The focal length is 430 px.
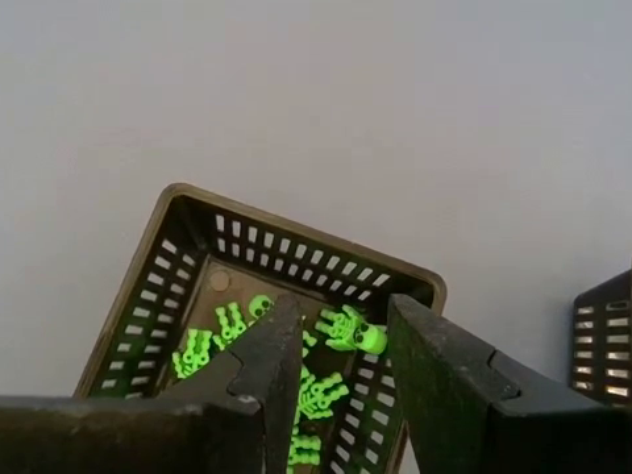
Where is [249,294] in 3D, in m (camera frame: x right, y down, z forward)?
(-0.032, 0.027, 0.199)

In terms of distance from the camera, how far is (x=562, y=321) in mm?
220

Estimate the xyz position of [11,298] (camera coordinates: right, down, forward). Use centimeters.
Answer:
(-14.0, 2.8, 18.7)

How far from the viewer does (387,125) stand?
0.232 metres

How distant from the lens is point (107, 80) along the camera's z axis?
0.708 feet

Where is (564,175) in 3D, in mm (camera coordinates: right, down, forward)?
(135, -33, 239)

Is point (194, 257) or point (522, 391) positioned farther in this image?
point (194, 257)

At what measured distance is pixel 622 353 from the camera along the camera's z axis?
17.6cm

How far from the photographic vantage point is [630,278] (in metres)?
0.177

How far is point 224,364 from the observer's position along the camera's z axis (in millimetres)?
67

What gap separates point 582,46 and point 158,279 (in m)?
0.272

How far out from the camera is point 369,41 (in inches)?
9.52

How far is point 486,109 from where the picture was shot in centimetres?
24.2

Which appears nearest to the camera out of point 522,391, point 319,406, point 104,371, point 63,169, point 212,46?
point 522,391

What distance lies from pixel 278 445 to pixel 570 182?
23.1 cm

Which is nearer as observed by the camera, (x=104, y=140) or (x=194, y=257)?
(x=194, y=257)

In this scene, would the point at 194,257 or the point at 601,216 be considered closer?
the point at 194,257

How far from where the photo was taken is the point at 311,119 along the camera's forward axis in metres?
0.226

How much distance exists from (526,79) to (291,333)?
236 millimetres

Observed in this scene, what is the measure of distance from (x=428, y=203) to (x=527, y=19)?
0.443ft

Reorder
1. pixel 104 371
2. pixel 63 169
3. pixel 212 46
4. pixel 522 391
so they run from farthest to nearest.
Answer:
pixel 212 46, pixel 63 169, pixel 104 371, pixel 522 391

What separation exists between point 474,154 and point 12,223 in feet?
0.776

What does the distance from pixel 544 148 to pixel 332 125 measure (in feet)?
0.389
